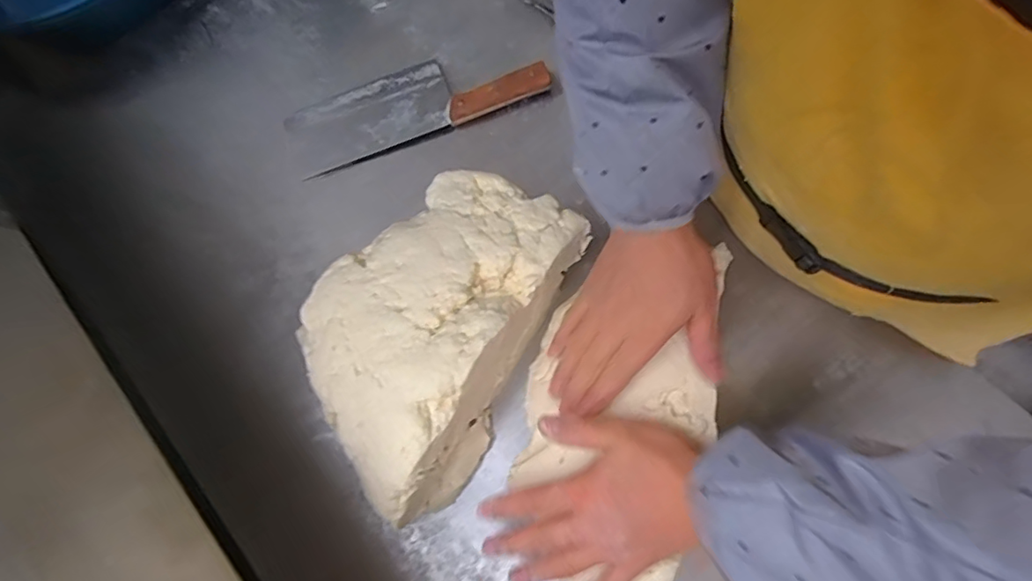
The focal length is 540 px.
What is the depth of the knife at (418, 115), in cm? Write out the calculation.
Edge pixels: (290, 150), (543, 61)
Actual size parallel to the image plane ≈ 30.1 cm
Size in the image = √((543 - 290)² + (150 - 61)²) = 268 px
Depth = focal length × actual size / size in the image = 540 × 30.1 / 268 = 60.6 cm
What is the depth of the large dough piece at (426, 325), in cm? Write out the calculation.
Edge pixels: (552, 196), (392, 525)
Actual size parallel to the image plane ≈ 32.5 cm
Size in the image = √((552 - 392)² + (525 - 196)²) = 366 px
Depth = focal length × actual size / size in the image = 540 × 32.5 / 366 = 48.0 cm
